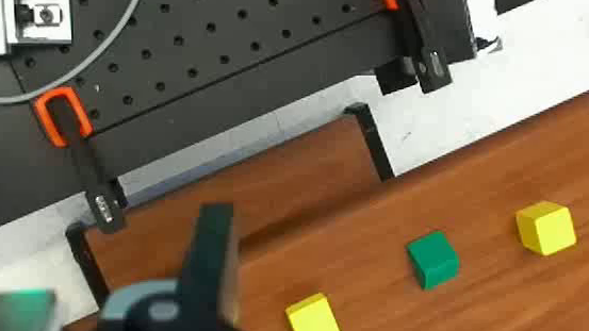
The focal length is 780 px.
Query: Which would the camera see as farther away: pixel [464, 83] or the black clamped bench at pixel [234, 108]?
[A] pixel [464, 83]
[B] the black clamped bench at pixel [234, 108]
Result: A
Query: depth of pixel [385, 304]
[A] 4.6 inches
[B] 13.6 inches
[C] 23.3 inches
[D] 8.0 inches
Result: C
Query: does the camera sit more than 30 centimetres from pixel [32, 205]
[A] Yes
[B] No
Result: A
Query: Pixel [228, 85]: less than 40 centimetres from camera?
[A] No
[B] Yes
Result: A
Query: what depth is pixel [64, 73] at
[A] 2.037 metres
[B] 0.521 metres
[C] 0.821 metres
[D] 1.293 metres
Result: B
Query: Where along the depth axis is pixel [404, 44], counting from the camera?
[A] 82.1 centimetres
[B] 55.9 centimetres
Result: B
